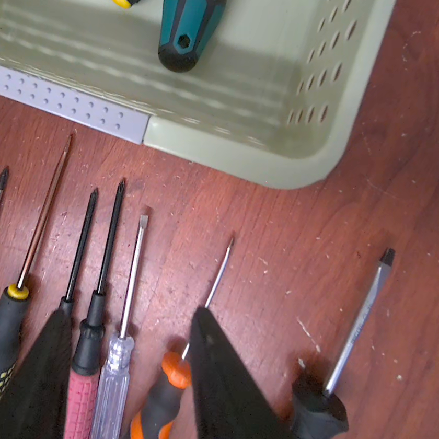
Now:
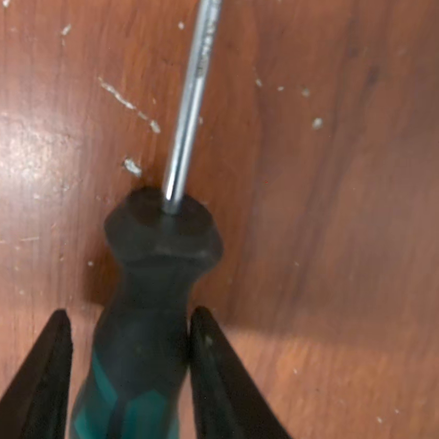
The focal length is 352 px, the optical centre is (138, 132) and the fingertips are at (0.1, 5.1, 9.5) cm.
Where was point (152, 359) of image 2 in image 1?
out of view
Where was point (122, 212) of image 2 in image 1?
[304, 386]
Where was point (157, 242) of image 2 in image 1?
[317, 409]
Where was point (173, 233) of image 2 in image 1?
[324, 407]
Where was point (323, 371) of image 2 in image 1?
out of view
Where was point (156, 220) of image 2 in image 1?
[320, 396]
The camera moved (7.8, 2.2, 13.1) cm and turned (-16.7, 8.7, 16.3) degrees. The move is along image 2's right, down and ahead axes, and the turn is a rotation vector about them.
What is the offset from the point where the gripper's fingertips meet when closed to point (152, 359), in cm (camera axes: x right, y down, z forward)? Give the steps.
Match in image 1: out of view, so can't triangulate
Estimated depth ≈ 7.9 cm
Right of the camera ≈ 0.3 cm
Down from the camera ≈ 4.8 cm
From the fingertips = (right, down, depth) − fingertips = (0.3, 4.8, 7.9) − (0.1, 5.1, 9.5) = (0.2, -0.3, -1.6) cm
Between the fingers? yes
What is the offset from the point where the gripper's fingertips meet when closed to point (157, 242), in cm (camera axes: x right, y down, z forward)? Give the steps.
Match in image 1: (317, 409)
Lens distortion: small
With the camera's turn undone = (317, 409) rotated by (16.7, -8.7, -16.3) degrees = (278, 220)
Shift in x = 278 − 157 = 121 px
Pixels from centre = 278 − 138 = 140 px
Depth = (focal length × move right − pixels from centre × move ahead) / shift = (352 × 7.8 − 140 × 13.1) / 121 = (2745.6 − 1834) / 121 = 911.6 / 121 = 7.5 cm
Right of the camera ≈ 0.4 cm
Down from the camera ≈ 2.2 cm
From the fingertips = (right, down, depth) − fingertips = (0.4, 2.2, 7.5) − (0.1, 5.1, 9.5) = (0.3, -2.9, -2.0) cm
Between the fingers? no
